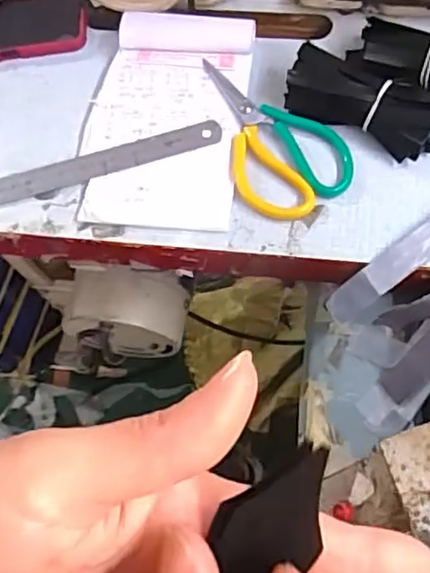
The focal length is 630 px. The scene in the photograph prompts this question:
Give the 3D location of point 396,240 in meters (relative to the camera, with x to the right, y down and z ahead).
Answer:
(0.151, -0.039, 0.505)

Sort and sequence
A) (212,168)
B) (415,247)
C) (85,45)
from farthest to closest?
(85,45) > (212,168) > (415,247)

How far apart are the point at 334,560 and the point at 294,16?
595mm

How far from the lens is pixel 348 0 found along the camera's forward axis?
0.617 m

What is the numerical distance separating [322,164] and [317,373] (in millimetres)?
189

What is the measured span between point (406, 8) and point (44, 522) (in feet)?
2.009

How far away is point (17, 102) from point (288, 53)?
271 millimetres

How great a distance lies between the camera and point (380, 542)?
0.179m

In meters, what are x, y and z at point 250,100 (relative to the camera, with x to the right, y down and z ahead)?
(0.035, -0.178, 0.582)

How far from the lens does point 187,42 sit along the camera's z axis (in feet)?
2.008

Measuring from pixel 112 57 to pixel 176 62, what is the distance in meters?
0.068

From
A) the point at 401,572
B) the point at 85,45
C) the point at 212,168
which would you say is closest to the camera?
the point at 401,572

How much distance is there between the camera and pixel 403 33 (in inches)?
21.37

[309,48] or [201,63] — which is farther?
[201,63]

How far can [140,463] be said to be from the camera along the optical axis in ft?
0.508

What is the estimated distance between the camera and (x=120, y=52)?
61.7 centimetres

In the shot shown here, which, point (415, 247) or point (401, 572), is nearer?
point (401, 572)

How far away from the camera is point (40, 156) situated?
1.935ft

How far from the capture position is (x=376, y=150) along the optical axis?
21.70 inches

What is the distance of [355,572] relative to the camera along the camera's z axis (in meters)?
0.179

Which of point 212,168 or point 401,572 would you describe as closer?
point 401,572

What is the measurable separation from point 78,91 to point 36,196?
117mm

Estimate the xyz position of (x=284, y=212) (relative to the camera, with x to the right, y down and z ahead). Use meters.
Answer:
(0.061, -0.065, 0.531)
